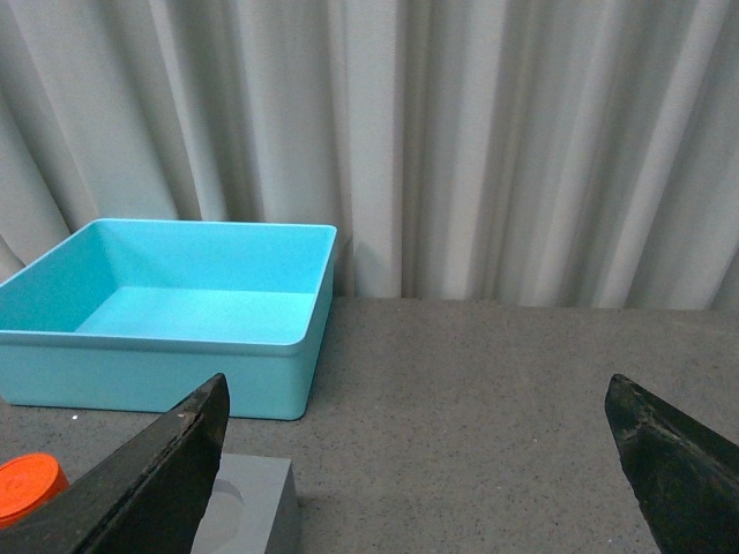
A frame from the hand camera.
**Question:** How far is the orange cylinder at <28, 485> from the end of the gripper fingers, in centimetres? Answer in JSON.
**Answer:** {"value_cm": 30.6}

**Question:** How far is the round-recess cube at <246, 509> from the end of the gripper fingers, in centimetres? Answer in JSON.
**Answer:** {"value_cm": 22.3}

